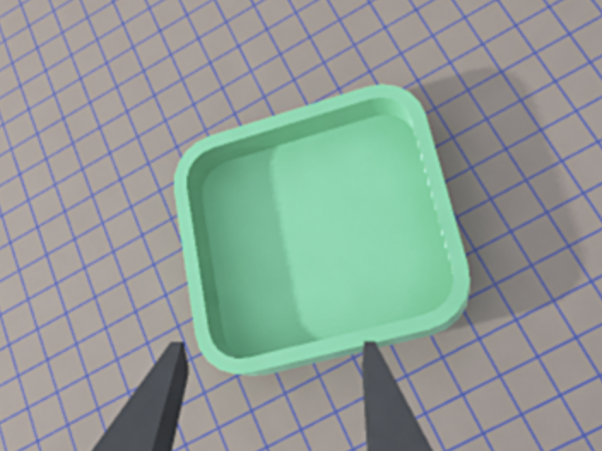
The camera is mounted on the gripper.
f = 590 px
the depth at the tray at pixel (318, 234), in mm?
Roughly 220mm

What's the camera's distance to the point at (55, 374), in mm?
Roughly 237mm

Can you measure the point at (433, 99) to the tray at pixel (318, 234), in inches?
Roughly 2.7in

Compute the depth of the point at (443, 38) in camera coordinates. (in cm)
Roughly 23.2cm

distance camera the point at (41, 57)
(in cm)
Roughly 28.5cm

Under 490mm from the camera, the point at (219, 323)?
Yep

